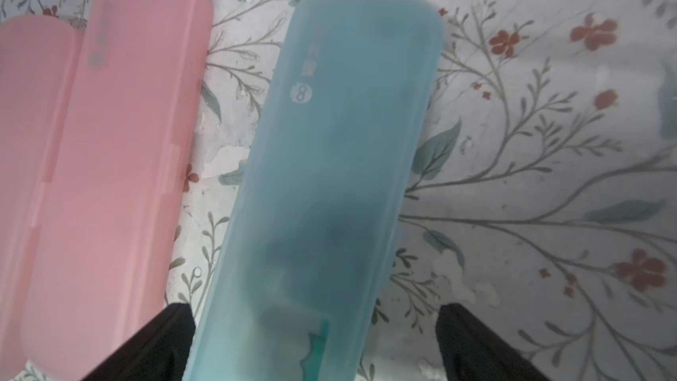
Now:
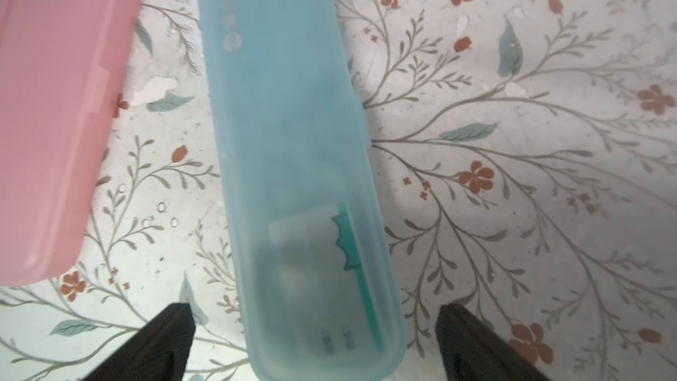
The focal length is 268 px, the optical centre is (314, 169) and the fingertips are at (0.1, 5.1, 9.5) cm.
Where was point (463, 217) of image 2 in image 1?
[626, 321]
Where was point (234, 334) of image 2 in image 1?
out of view
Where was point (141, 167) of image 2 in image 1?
[217, 248]
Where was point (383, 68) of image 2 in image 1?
[501, 131]
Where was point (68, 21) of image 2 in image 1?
[134, 92]
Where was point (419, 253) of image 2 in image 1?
[569, 365]
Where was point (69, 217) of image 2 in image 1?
[147, 305]
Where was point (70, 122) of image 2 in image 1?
[144, 206]
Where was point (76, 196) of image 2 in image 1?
[153, 284]
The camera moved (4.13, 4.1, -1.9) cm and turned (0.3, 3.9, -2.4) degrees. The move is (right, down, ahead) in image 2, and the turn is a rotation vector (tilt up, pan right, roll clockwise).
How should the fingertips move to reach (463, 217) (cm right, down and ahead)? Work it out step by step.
Match in image 1: (626, 321)
Lens distortion: small
Corrected for the turn = (626, 321) rotated by (-0.3, -3.9, 2.4) degrees = (581, 324)
Disparity in x = 581 - 463 = 118 px
Pixels from centre = 581 - 314 = 267 px
Depth = (focal length * move right - pixels from centre * move ahead) / disparity = (268 * 4.13 - 267 * (-1.9)) / 118 = (1106.84 - (-507.3)) / 118 = 1614.14 / 118 = 13.7 cm
Right of the camera ≈ 7.6 cm
Down from the camera ≈ 2.3 cm
From the fingertips = (right, down, depth) - fingertips = (7.6, 2.3, 13.7) - (0.1, 5.1, 9.5) = (7.5, -2.8, 4.2) cm
If I closed now, would that point be between the fingertips? no
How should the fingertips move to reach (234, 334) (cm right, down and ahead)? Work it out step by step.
Match in image 1: out of view, so can't triangulate
Depth by eye ≈ 14.4 cm
Right of the camera ≈ -4.3 cm
Down from the camera ≈ 8.3 cm
From the fingertips = (right, down, depth) - fingertips = (-4.3, 8.3, 14.4) - (0.1, 5.1, 9.5) = (-4.4, 3.2, 4.9) cm
If I closed now, would that point be between the fingertips? no
